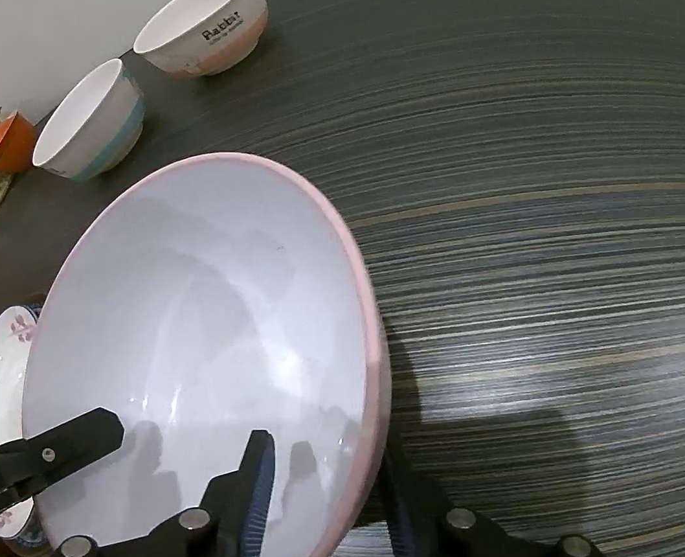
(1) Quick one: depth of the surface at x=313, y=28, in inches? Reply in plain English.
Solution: The camera sees the surface at x=313, y=28 at a depth of 10.9 inches.
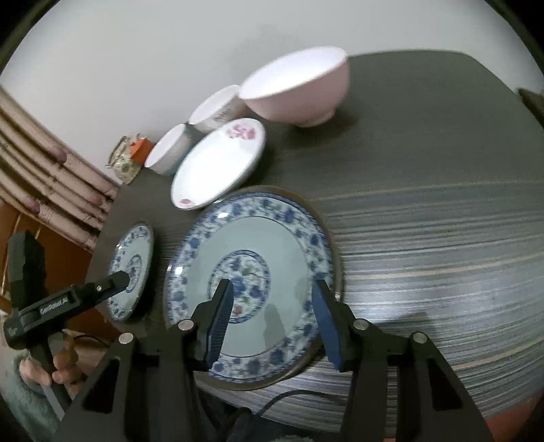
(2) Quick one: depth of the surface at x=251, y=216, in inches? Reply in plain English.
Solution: The camera sees the surface at x=251, y=216 at a depth of 8.5 inches.
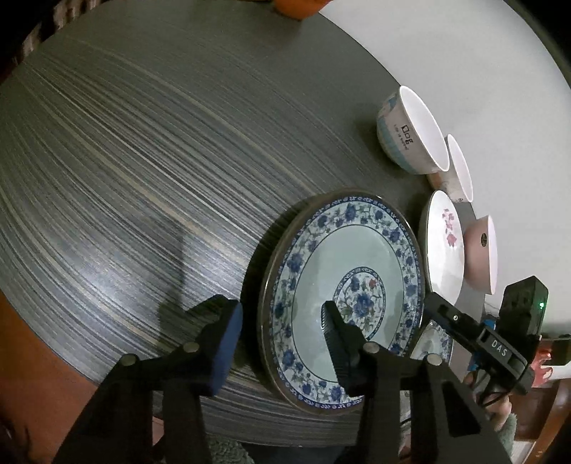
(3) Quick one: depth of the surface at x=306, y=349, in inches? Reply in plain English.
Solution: The camera sees the surface at x=306, y=349 at a depth of 6.2 inches.
